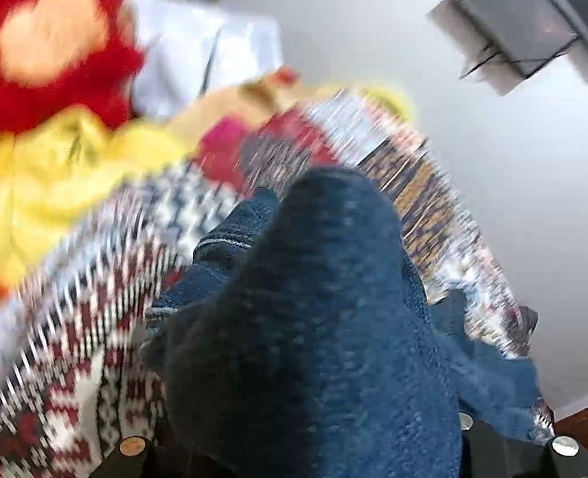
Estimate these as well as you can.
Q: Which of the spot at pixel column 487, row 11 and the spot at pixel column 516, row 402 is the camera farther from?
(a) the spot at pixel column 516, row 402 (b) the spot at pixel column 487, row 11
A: (b)
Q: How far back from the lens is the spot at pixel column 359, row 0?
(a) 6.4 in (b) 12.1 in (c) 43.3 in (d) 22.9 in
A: (c)
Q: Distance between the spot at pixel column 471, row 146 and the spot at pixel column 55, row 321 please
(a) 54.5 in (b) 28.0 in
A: (a)
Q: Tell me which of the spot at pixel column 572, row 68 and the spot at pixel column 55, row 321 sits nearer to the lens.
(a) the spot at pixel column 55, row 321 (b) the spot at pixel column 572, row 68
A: (a)
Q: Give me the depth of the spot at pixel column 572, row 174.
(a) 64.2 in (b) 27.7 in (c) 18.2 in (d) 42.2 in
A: (d)
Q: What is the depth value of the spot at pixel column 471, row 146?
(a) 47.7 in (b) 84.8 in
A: (a)
